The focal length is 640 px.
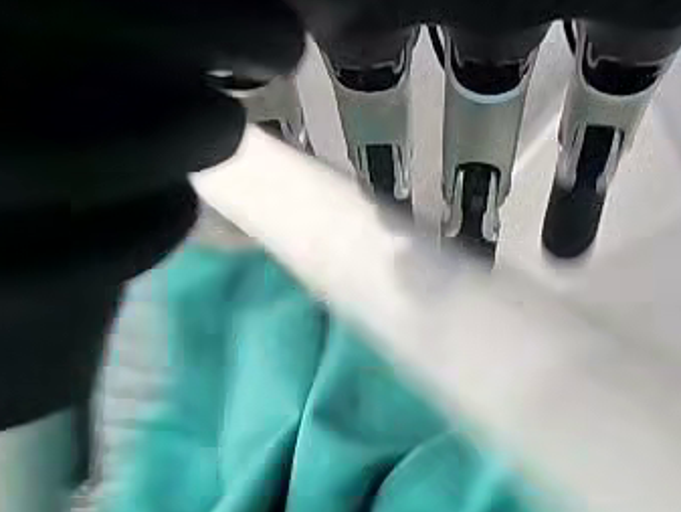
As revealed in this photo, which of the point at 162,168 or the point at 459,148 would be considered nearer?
the point at 162,168

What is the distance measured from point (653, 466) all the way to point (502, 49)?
85 millimetres

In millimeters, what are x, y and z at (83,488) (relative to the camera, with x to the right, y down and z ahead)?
(-68, 63, 174)

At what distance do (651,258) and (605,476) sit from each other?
0.379 feet

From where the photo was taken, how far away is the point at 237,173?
0.18 m

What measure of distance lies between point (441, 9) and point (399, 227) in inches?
3.18

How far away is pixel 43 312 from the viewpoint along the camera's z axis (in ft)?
0.26

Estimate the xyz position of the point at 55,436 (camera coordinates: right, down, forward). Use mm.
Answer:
(-59, 38, 140)

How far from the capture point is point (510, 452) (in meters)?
0.13

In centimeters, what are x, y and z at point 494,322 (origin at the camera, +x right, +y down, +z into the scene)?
(3.4, 1.4, 13.7)

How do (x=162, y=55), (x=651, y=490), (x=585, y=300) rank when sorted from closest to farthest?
(x=162, y=55)
(x=651, y=490)
(x=585, y=300)

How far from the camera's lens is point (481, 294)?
0.14 m

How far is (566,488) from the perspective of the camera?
12.3 centimetres

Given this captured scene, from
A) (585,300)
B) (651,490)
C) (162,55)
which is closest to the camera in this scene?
(162,55)

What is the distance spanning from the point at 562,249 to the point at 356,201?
0.05m

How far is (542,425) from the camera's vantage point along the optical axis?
0.13 meters

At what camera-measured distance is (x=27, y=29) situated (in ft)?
0.19

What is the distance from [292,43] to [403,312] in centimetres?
8.7

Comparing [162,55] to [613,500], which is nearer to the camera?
[162,55]

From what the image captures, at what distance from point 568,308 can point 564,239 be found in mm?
18

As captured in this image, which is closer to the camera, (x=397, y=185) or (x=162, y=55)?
(x=162, y=55)

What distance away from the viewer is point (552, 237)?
150mm

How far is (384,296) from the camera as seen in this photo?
148 mm
